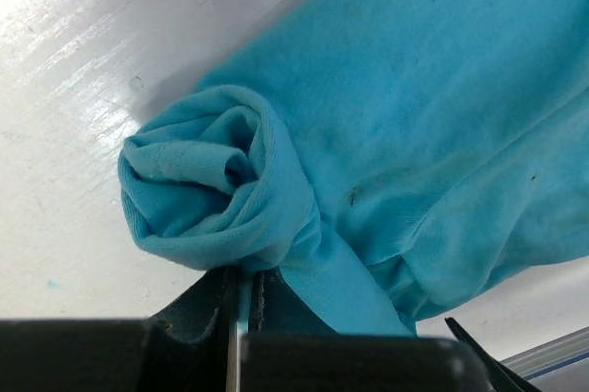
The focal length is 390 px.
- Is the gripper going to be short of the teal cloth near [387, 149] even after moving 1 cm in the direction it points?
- Yep.
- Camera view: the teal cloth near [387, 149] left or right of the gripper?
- Right.
